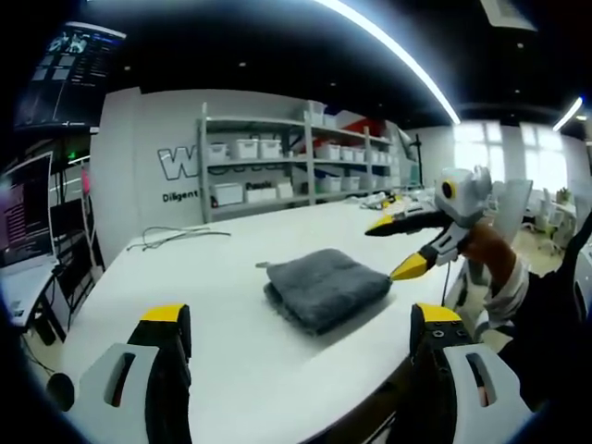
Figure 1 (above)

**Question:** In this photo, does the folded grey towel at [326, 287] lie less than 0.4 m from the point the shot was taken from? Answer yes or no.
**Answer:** Yes.

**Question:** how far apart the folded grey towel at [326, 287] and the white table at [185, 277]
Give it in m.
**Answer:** I get 0.374 m.

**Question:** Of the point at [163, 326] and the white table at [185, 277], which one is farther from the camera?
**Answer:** I'd go with the white table at [185, 277].

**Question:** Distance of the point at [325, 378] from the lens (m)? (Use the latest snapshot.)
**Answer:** About 0.177 m.

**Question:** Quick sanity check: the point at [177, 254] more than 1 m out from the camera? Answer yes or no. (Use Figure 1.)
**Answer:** No.

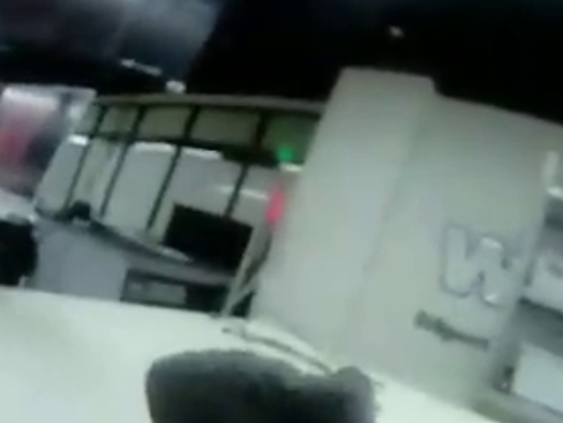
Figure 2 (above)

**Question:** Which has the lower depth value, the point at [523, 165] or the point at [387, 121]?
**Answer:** Looks like the point at [523, 165].

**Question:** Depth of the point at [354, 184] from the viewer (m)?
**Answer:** Maybe 3.024 m.

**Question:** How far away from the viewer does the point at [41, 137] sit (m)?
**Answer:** That's 0.723 m.

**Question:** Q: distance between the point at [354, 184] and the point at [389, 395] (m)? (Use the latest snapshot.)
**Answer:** My estimate is 2.264 m.

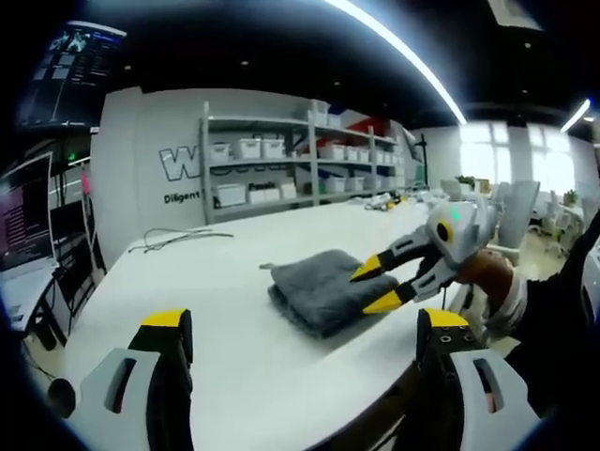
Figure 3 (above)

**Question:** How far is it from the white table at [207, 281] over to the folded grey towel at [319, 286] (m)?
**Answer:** That's roughly 0.296 m.

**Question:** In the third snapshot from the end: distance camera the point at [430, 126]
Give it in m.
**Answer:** About 4.618 m.

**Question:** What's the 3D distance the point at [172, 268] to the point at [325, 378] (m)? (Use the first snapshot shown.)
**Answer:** Looks like 0.519 m.

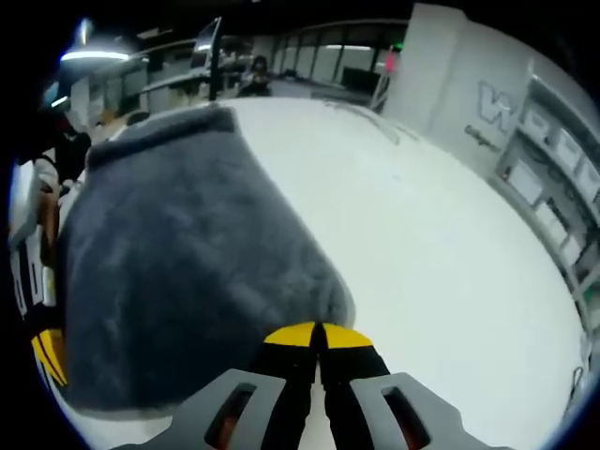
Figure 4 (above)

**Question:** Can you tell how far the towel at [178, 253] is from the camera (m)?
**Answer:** That's 0.133 m.

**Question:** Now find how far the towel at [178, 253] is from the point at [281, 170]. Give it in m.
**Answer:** Roughly 0.167 m.

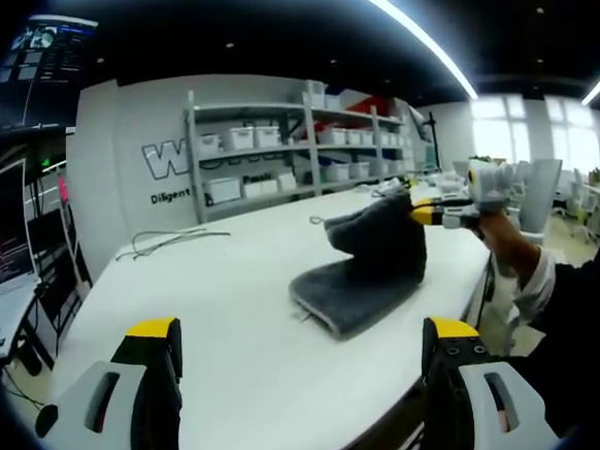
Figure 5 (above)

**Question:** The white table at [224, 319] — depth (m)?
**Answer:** That's 0.326 m.

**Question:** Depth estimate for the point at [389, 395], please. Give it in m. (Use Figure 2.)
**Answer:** Somewhere near 0.857 m.

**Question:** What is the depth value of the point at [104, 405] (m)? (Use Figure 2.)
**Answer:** The camera is 0.377 m from the point at [104, 405].

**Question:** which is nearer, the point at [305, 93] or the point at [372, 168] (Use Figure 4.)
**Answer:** The point at [372, 168] is closest.

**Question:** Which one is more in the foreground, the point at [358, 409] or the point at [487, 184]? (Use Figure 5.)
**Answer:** the point at [358, 409]

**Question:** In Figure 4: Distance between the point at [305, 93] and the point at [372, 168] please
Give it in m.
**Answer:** Somewhere around 2.187 m.

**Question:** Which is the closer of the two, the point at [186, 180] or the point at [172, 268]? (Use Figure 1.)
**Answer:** It's the point at [172, 268].

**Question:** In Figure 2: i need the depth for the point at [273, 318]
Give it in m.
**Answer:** The point at [273, 318] sits about 2.972 m away.

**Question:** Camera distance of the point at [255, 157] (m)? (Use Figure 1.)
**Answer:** Estimated at 2.329 m.

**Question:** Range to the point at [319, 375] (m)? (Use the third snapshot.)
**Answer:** Estimated at 0.190 m.

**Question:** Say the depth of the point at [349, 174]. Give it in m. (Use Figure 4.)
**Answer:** About 0.281 m from the camera.

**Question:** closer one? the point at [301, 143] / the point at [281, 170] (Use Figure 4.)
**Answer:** the point at [281, 170]

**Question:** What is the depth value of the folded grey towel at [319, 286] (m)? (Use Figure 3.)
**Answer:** 0.304 m, roughly.

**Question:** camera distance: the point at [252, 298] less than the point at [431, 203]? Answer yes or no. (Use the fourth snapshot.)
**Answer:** Yes.

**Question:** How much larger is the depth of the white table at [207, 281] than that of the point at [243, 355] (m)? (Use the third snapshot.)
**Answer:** About 0.216 m.

